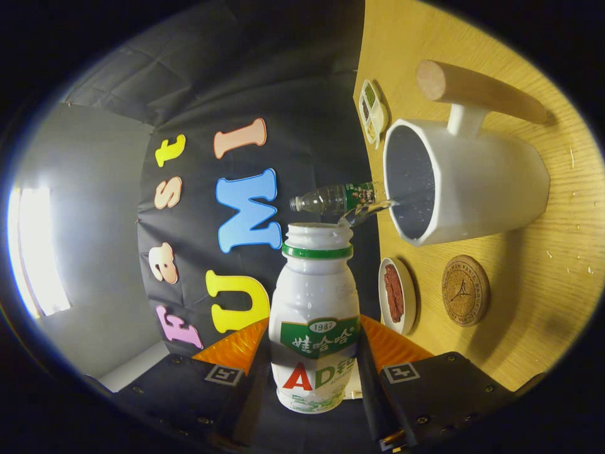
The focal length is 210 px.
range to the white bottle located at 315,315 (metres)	0.091
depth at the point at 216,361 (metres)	0.071
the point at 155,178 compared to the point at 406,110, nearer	point at 406,110
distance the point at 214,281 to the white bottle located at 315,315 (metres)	0.784
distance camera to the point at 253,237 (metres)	0.738
